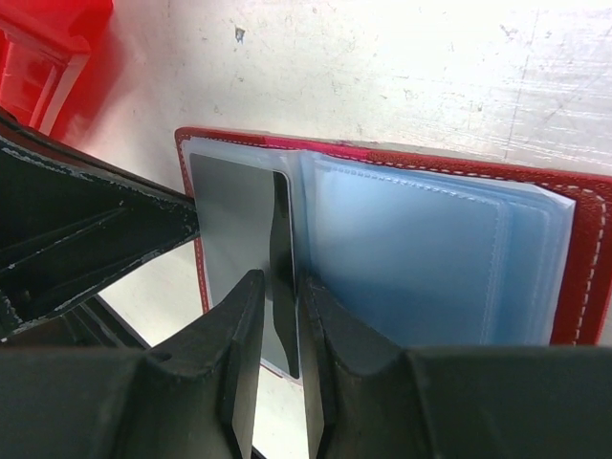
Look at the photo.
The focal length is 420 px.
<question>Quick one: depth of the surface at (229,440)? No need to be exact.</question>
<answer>roughly 0.07 meters</answer>
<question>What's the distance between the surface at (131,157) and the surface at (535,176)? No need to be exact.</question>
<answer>roughly 0.20 meters</answer>
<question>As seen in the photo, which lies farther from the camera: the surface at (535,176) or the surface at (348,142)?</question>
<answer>the surface at (348,142)</answer>
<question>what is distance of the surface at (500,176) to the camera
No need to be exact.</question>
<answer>roughly 0.10 meters</answer>
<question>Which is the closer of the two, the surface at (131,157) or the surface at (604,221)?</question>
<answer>the surface at (604,221)</answer>
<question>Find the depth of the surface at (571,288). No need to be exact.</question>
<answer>roughly 0.09 meters</answer>
